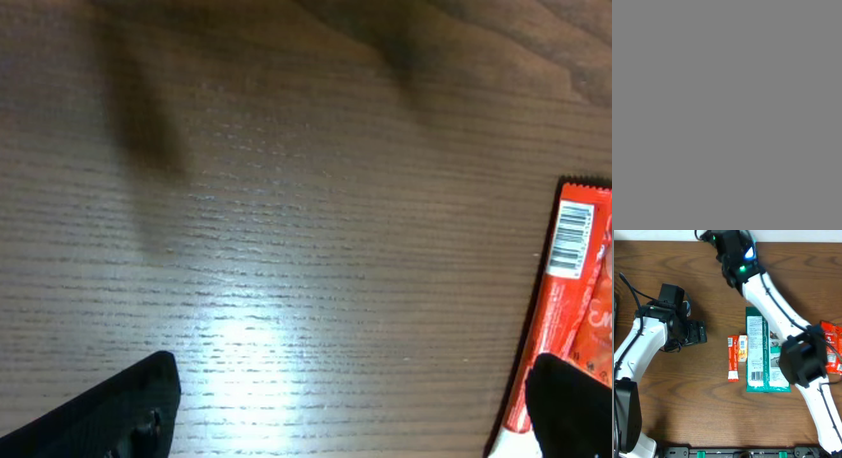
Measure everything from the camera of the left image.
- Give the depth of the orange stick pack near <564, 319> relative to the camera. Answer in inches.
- 7.0 in
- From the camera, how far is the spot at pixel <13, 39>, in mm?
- 123 mm
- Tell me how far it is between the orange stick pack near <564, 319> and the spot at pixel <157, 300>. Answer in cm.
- 17.3 cm
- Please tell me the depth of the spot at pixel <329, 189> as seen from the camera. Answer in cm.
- 15.1 cm
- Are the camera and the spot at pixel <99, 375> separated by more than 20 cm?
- nope
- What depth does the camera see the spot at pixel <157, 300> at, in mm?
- 153 mm
